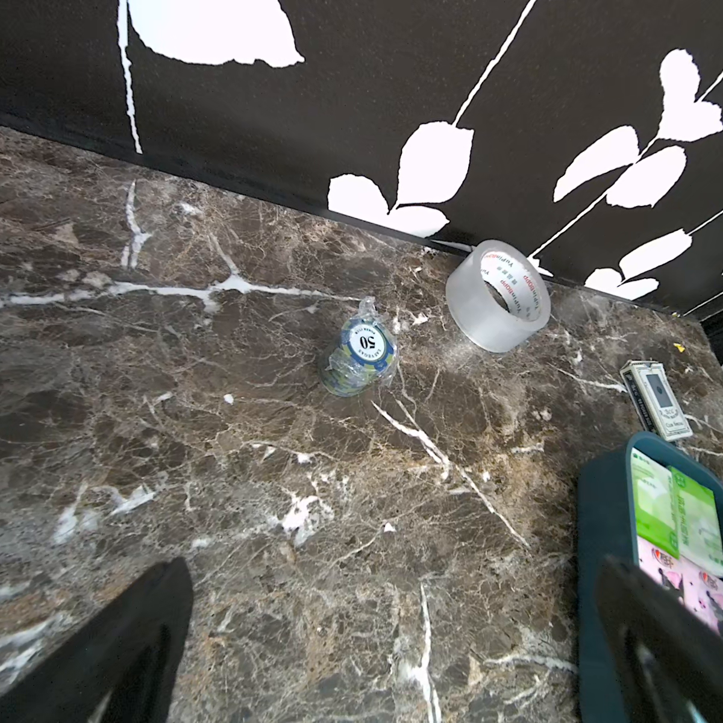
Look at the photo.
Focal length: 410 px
Query: the translucent grey tape roll how wide
Options: 92 mm | 130 mm
Result: 92 mm
Query: Tell me the distance from the viewpoint to the translucent grey tape roll.
Options: 545 mm | 385 mm | 1095 mm | 773 mm
Result: 385 mm
